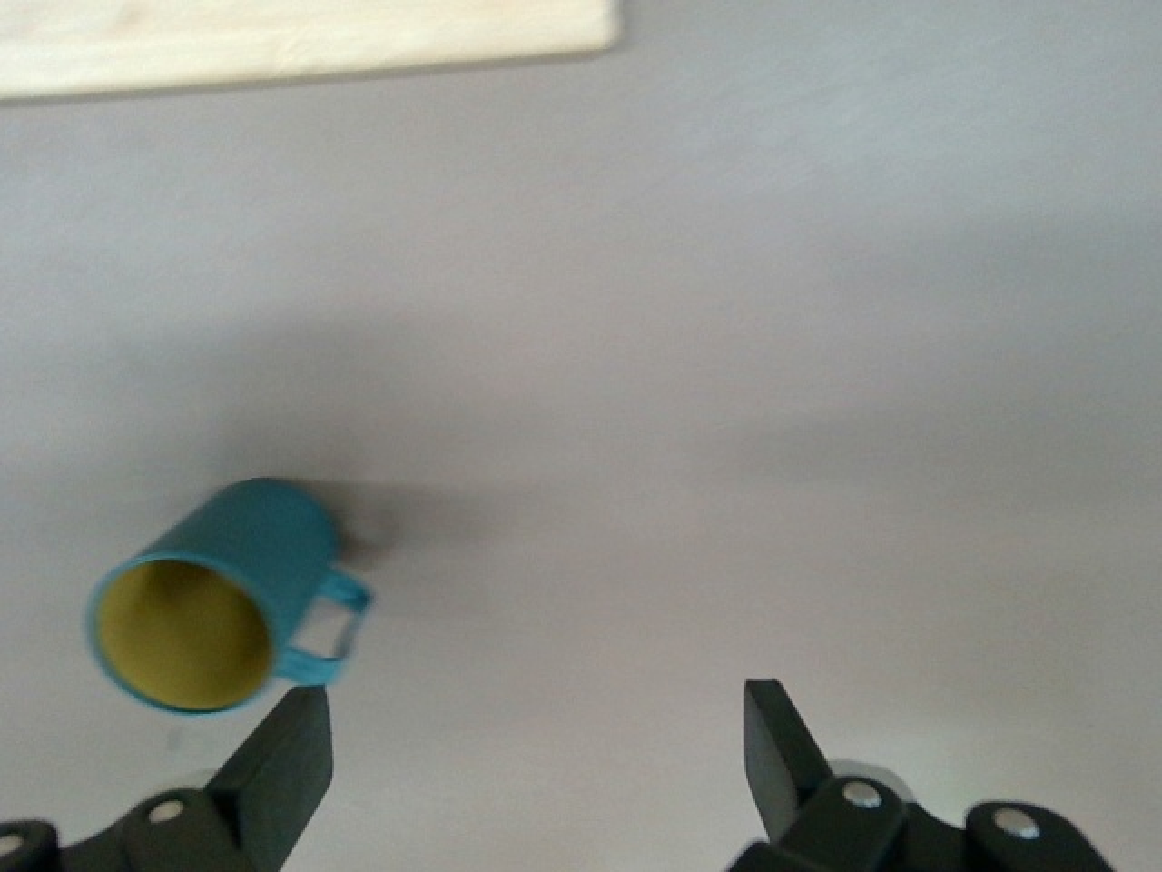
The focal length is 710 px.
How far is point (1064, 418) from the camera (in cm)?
38.2
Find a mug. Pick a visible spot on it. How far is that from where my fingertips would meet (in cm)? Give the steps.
Where the fingertips would meet: at (539, 694), depth ≈ 16.4 cm
Mug: at (195, 618), depth ≈ 34.2 cm
Forward = object depth - fingertip depth = 34.2 - 16.4 = 17.8 cm
Right of the fingertips ≈ -18.1 cm
Down from the fingertips ≈ 2.8 cm
Total distance = sqrt(forward^2 + right^2 + down^2) = sqrt(17.8^2 + (-18.1)^2 + 2.8^2) = 25.5 cm
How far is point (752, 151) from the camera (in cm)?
33.6
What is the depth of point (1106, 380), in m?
0.376
